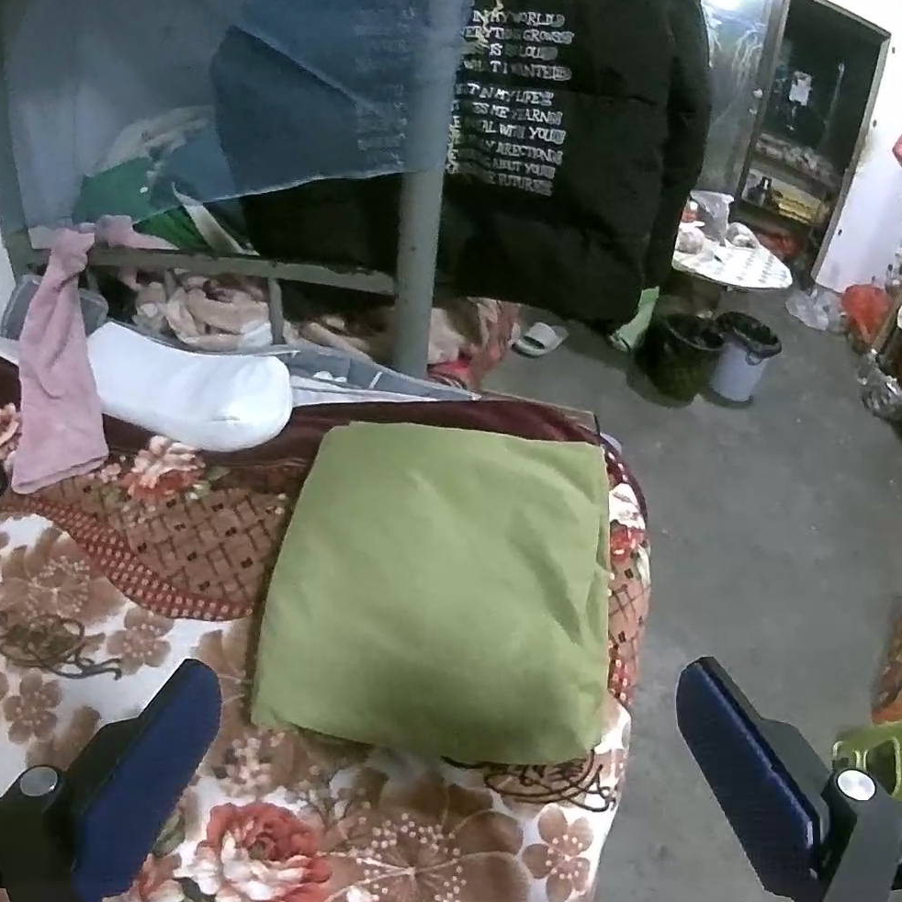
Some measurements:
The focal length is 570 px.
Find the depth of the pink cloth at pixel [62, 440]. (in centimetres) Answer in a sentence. In camera coordinates, the pink cloth at pixel [62, 440] has a depth of 68.6 centimetres.
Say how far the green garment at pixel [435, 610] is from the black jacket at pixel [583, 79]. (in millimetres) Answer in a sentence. The Euclidean distance from the green garment at pixel [435, 610] to the black jacket at pixel [583, 79] measures 595 millimetres.
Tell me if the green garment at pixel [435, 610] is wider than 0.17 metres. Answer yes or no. Yes
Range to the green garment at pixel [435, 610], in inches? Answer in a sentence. The z-distance from the camera to the green garment at pixel [435, 610] is 19.9 inches.
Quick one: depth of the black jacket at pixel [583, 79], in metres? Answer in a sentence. The distance between the lens and the black jacket at pixel [583, 79] is 0.487 metres.
